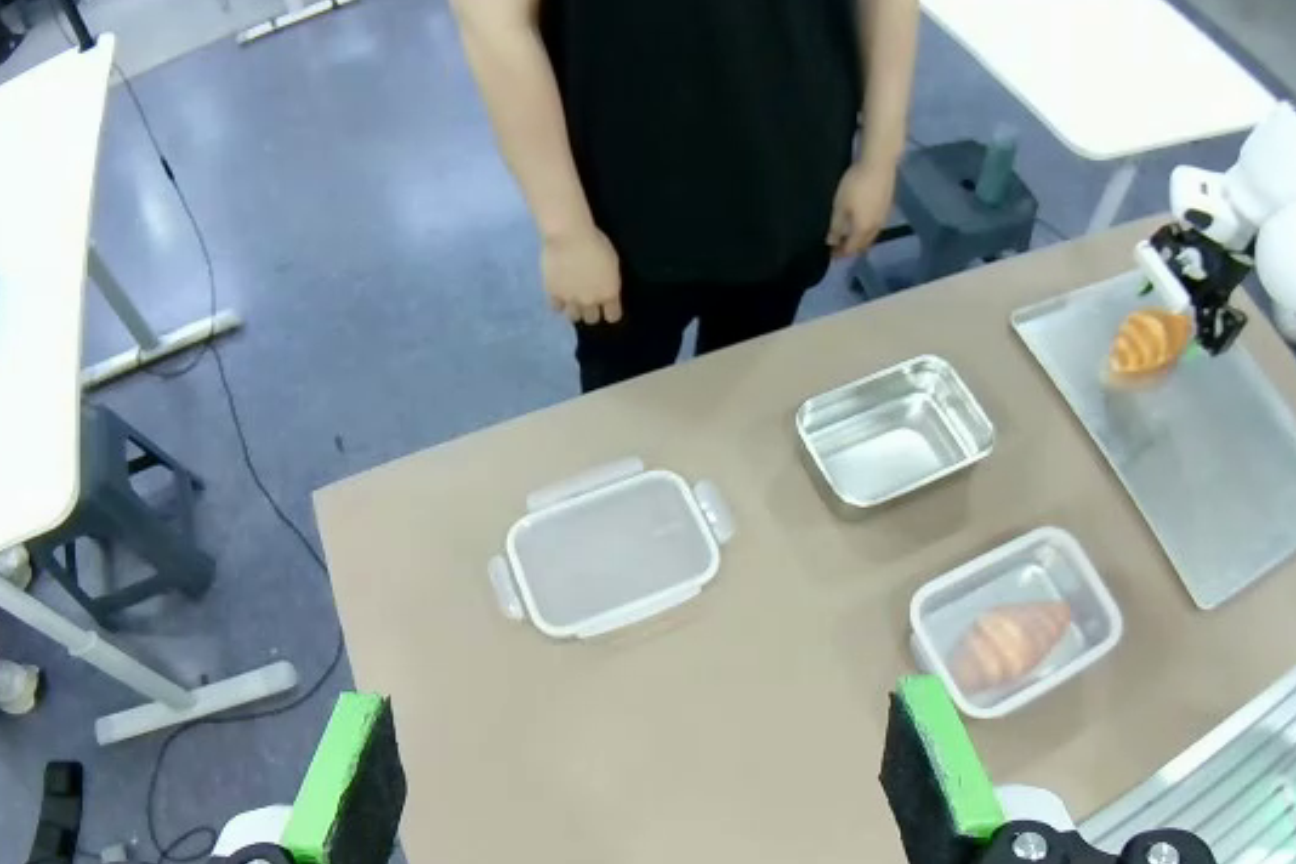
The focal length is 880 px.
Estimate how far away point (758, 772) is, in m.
0.730
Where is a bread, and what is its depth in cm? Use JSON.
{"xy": [1144, 343], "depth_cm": 90.2}
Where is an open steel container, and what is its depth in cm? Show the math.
Position in the image: (894, 430)
Endpoints: (814, 465), (975, 396)
Apparent size = sqrt((975 - 814)**2 + (465 - 396)**2) = 175 px
Real size ~ 18.4 cm
Depth = focal length * real size / apparent size = 880 * 18.4 / 175 = 92.5 cm
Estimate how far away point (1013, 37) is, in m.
1.278
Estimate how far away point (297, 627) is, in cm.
173.4
